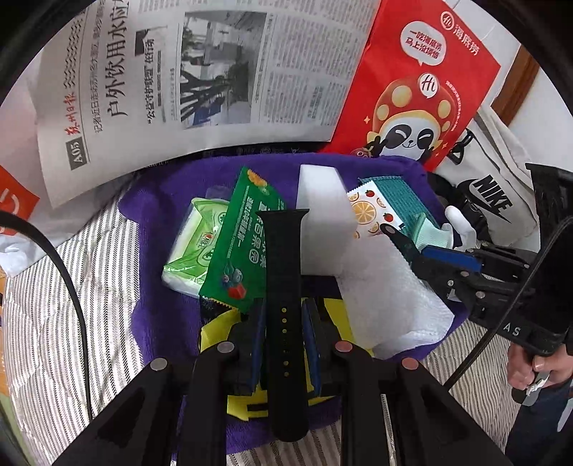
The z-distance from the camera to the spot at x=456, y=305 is 6.6 inches.
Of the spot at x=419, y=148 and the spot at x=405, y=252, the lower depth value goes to the spot at x=405, y=252.
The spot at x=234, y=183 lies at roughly 7.4 inches from the camera.
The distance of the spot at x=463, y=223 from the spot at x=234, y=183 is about 8.8 inches.
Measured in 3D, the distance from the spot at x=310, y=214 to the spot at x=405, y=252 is 3.8 inches.
